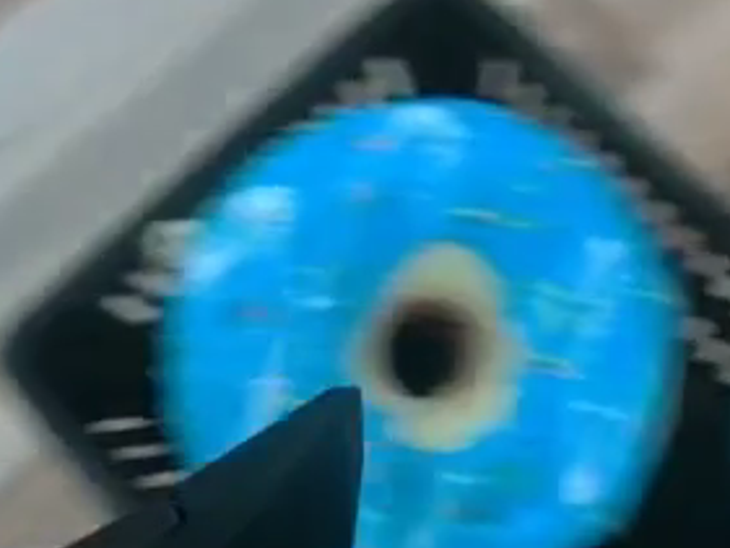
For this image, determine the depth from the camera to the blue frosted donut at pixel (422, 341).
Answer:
about 134 mm
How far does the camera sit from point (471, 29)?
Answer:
about 162 mm
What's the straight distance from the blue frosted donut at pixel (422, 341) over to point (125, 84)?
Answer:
about 135 mm
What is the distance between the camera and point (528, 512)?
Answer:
about 127 mm
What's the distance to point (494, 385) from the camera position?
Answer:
about 131 mm
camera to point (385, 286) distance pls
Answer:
about 134 mm
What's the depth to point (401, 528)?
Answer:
about 129 mm
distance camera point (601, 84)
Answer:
about 209 mm
